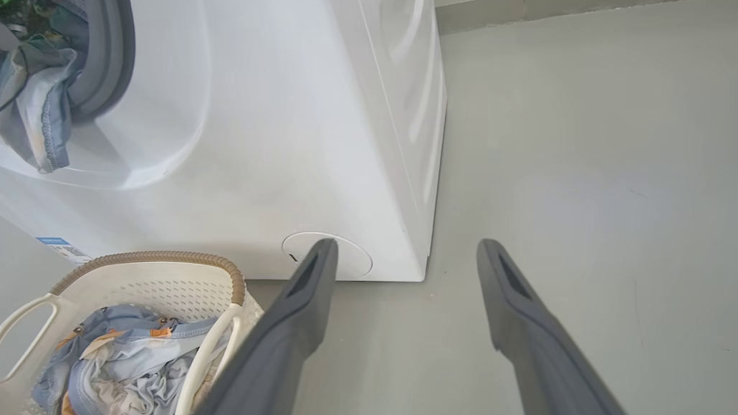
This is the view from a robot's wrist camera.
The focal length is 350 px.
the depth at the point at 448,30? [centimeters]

About 82 centimeters.

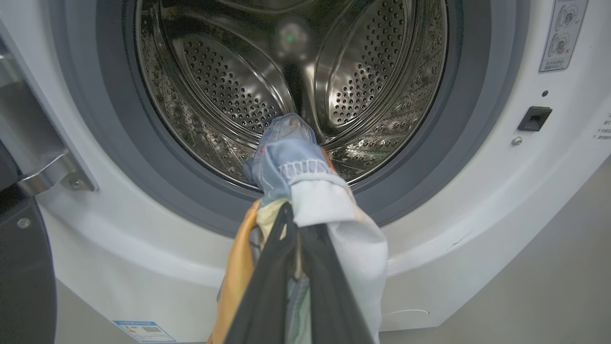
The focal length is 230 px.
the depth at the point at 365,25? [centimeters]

About 45 centimeters.

